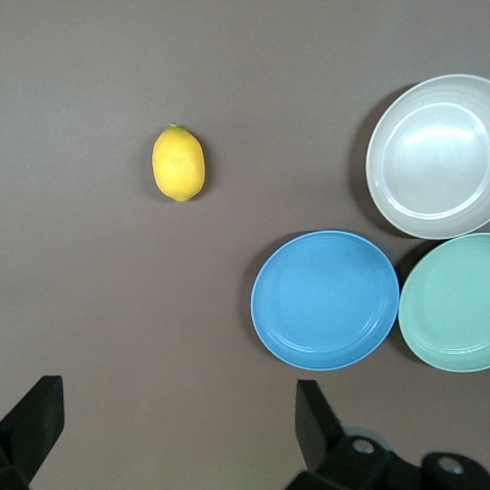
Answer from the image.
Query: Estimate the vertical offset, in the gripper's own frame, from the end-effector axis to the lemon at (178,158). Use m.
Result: up: 0.140 m
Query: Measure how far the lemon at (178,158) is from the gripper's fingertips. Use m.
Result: roughly 0.335 m
